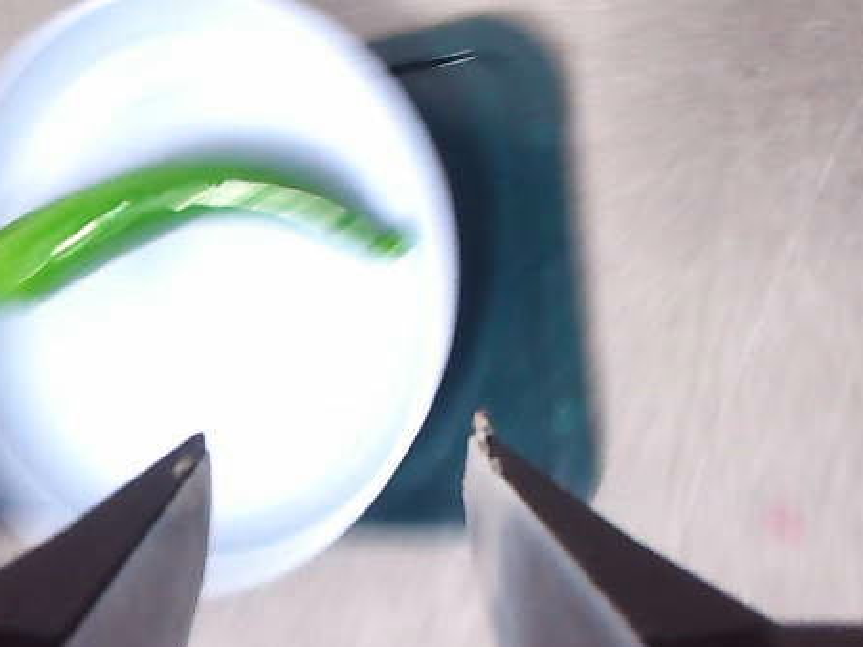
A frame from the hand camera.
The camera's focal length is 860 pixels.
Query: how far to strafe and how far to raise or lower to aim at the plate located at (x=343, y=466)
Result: 0.1 cm to the right and 7.9 cm down should do it.
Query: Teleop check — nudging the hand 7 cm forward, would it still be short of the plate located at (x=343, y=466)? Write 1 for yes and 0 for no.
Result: 1
